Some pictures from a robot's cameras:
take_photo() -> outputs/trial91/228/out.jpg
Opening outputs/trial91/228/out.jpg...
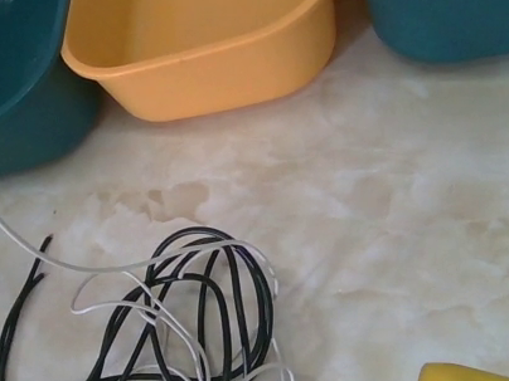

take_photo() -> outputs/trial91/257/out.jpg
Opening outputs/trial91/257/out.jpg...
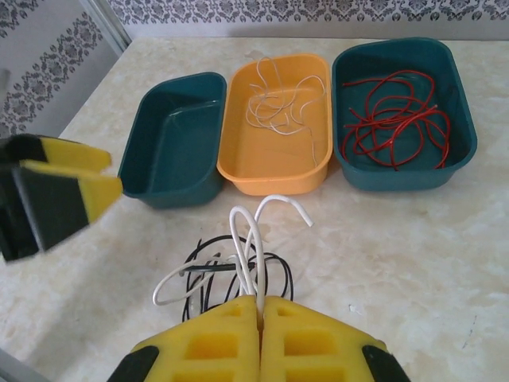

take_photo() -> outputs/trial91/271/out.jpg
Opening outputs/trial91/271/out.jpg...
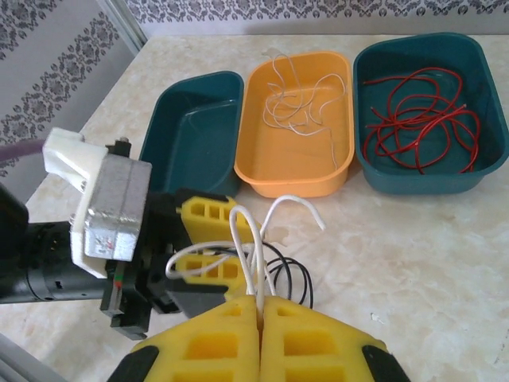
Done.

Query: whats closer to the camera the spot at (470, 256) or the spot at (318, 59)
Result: Pretty sure it's the spot at (470, 256).
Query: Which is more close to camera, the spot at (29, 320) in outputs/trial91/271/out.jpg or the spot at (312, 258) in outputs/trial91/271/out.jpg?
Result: The spot at (312, 258) in outputs/trial91/271/out.jpg is in front.
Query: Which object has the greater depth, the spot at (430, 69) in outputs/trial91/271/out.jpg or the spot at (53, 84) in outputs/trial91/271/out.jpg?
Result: The spot at (53, 84) in outputs/trial91/271/out.jpg is more distant.
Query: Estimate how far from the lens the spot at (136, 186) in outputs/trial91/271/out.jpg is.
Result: About 0.154 m.
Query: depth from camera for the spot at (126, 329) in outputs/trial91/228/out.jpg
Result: 0.256 m.
